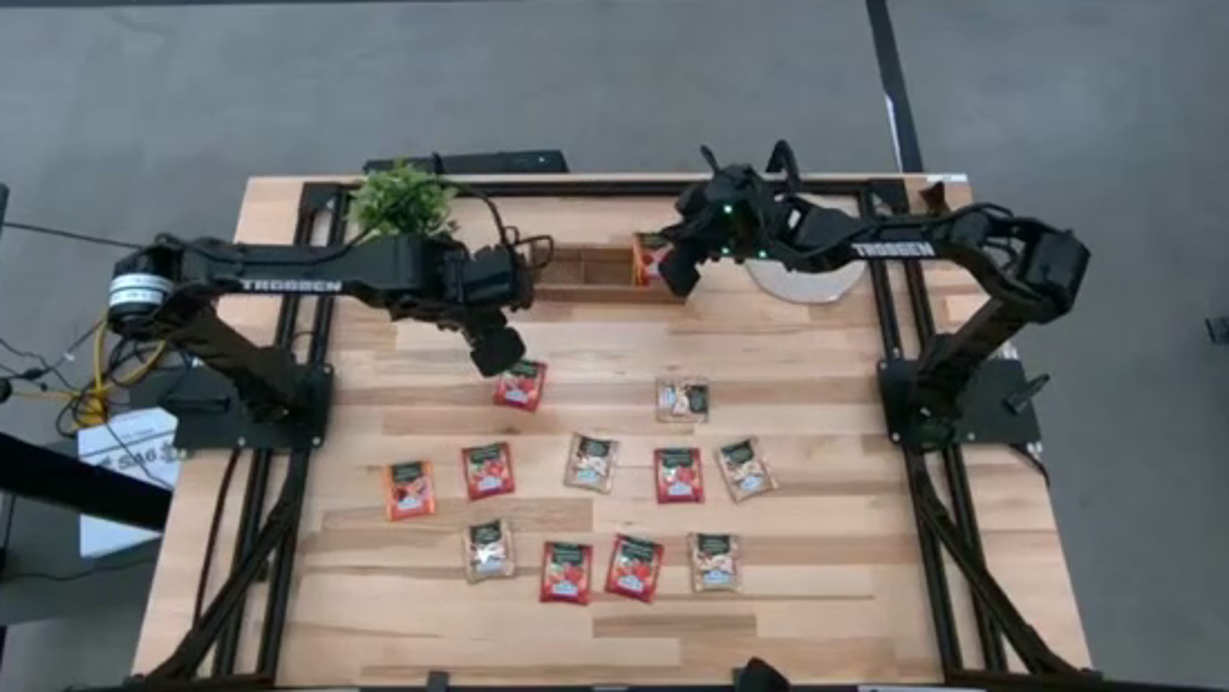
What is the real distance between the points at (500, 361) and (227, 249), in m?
0.327
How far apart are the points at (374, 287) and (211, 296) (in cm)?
14.8
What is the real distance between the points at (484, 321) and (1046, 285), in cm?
60.7
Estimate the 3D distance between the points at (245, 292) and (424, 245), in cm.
17.3
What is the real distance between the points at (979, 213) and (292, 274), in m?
0.672
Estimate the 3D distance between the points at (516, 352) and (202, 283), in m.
0.348
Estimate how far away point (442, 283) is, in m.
0.771
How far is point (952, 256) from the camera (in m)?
0.716
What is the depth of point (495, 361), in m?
0.863
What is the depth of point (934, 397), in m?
0.913
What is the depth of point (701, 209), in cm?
92.8
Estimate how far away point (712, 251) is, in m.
0.961
